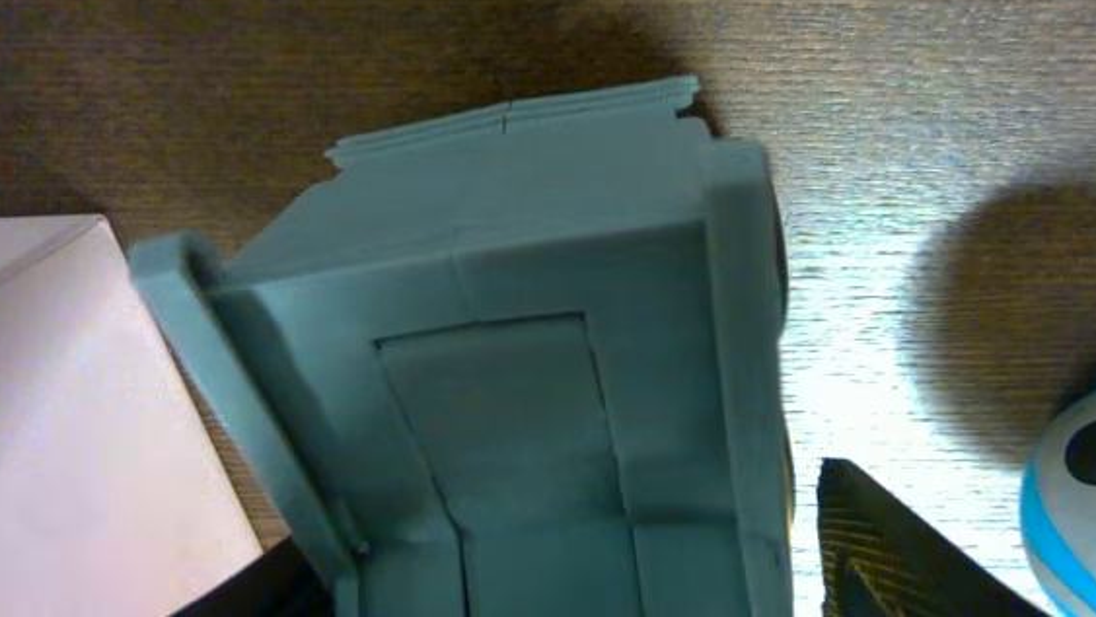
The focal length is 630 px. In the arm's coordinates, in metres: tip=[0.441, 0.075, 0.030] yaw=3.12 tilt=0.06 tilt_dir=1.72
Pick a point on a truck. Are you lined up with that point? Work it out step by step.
Truck: pixel (548, 577)
Spot straight below the gripper: (598, 348)
Error right in the picture ≈ -0.005 m
Error up in the picture ≈ 0.010 m (measured parallel to the ground, though from here the point appears below the landing spot)
Picture right, in the arm's axes = (cos(yaw), sin(yaw)) = (cos(3.12), sin(3.12)) = (-1.000, 0.022)
Picture up, in the arm's axes = (-sin(yaw), cos(yaw)) = (-0.022, -1.000)
Move = error right · picture right + error up · picture up = -0.005 · (-1.000, 0.022) + 0.010 · (-0.022, -1.000) = (0.005, -0.010) m
Goal = tip + move = (0.441, 0.075) + (0.005, -0.010) = (0.446, 0.065) m
Distance to move = √(0.005² + (-0.010)²) = 0.011 m
Lined up (within 0.02 m)? 0.011 < 0.02, so yes
